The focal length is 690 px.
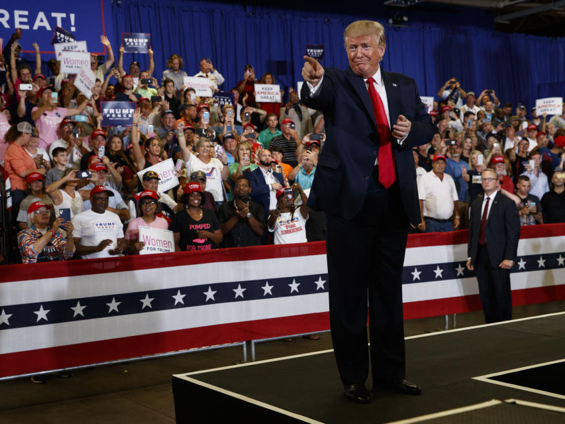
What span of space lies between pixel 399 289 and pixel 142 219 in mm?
4273

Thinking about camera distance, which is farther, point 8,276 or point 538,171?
point 538,171

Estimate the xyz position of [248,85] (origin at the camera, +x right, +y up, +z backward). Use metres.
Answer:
(-0.62, 2.32, -12.70)

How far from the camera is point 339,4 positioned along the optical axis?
1757cm

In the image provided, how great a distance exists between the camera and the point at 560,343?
13.5 feet

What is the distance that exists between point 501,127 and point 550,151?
3.22 feet

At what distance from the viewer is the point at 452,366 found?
367cm

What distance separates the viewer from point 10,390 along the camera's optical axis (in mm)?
6027

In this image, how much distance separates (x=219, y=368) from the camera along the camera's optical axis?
3774mm

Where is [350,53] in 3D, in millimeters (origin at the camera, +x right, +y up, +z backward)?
(297, 687, -3011)

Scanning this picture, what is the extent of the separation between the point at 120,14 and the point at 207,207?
25.6 feet

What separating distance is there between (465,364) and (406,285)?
351cm

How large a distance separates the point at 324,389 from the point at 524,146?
9.45 meters

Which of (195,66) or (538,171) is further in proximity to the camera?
(195,66)

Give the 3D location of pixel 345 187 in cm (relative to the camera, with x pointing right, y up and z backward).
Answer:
(28, 11, -304)

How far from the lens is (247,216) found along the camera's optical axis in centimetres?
752

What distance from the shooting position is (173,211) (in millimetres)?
7982

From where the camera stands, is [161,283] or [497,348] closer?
[497,348]

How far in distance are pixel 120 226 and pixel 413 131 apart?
4357mm

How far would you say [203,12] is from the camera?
49.7 feet

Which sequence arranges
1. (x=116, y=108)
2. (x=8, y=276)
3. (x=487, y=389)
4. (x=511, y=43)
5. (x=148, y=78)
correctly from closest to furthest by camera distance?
(x=487, y=389) → (x=8, y=276) → (x=116, y=108) → (x=148, y=78) → (x=511, y=43)

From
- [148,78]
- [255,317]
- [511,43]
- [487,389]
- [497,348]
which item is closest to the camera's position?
[487,389]

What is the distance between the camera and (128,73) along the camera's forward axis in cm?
1338
